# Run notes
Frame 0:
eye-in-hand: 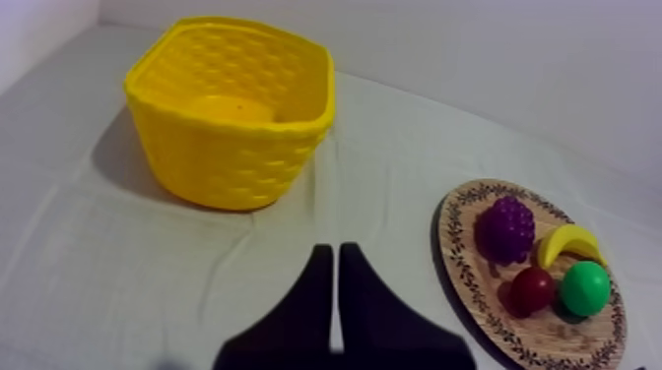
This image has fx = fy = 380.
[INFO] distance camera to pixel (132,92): 27.4 cm
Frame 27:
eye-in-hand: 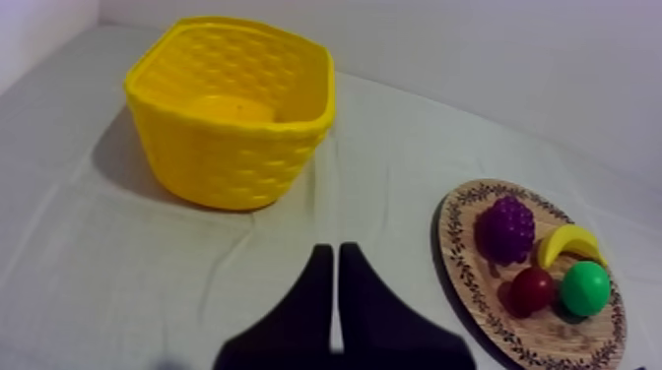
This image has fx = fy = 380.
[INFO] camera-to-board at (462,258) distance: 39.5 cm
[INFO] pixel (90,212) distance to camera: 30.8 cm
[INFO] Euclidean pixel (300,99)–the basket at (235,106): 9.2 cm
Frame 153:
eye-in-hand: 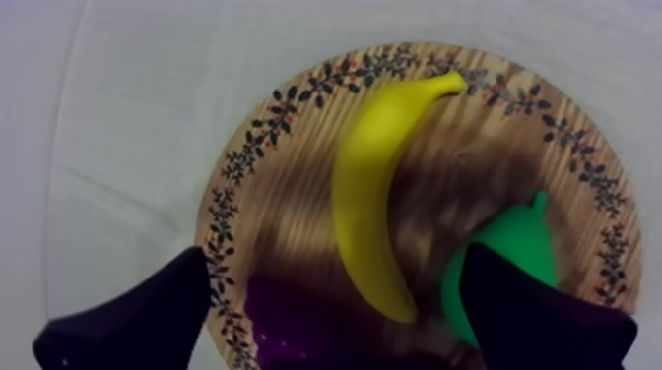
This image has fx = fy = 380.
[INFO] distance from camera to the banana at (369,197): 21.8 cm
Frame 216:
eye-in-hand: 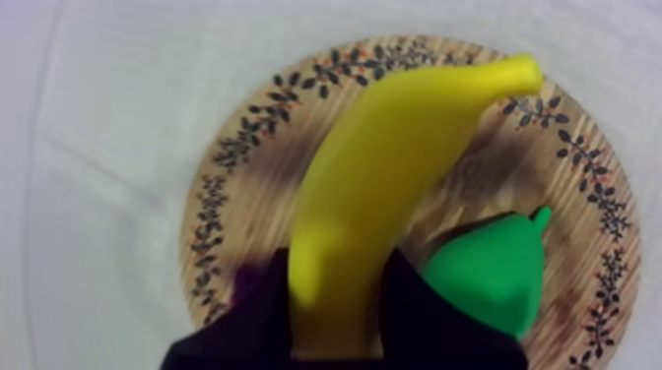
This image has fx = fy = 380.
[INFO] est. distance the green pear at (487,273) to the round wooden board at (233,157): 17.1 cm
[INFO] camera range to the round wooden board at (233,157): 24.6 cm
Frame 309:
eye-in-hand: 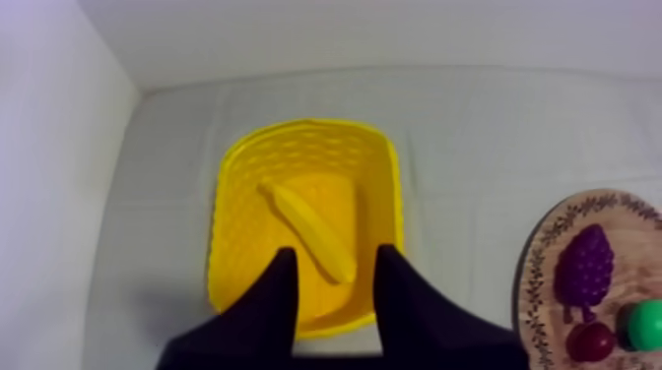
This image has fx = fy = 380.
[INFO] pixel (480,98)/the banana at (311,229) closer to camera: The banana at (311,229)
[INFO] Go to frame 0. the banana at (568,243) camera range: 45.5 cm
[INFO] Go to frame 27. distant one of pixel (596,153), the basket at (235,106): Pixel (596,153)
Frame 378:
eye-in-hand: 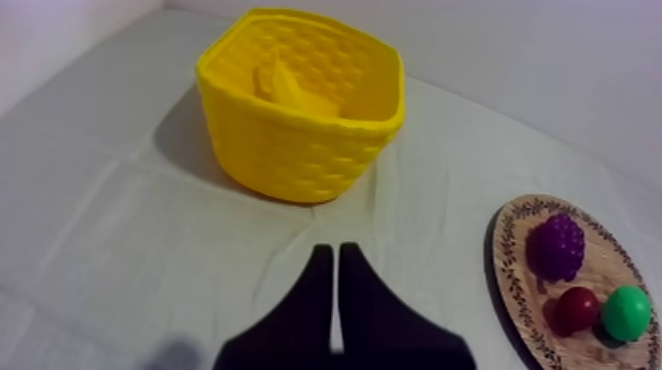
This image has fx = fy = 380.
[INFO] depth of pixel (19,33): 31.7 cm
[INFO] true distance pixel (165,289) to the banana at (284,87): 31.2 cm
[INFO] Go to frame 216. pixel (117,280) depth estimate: 29.5 cm
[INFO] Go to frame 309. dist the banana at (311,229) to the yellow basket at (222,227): 11.9 cm
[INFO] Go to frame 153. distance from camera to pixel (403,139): 21.7 cm
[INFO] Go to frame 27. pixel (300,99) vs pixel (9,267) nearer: Pixel (9,267)
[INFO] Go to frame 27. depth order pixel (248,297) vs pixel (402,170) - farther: Pixel (402,170)
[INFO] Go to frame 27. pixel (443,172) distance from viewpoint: 52.9 cm
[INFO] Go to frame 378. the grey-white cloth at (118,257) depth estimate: 27.9 cm
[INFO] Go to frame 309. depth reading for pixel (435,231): 47.1 cm
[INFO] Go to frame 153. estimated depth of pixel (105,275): 31.7 cm
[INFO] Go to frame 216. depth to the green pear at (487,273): 18.2 cm
